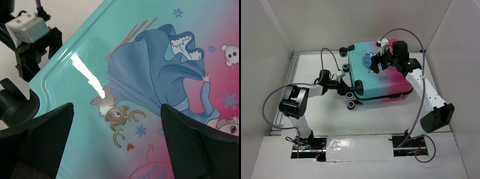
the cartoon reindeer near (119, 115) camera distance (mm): 200
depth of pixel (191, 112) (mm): 194
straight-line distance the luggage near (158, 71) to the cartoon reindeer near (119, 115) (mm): 78
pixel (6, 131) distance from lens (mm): 82
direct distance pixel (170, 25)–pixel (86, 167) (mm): 221
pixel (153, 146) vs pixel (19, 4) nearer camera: pixel (153, 146)
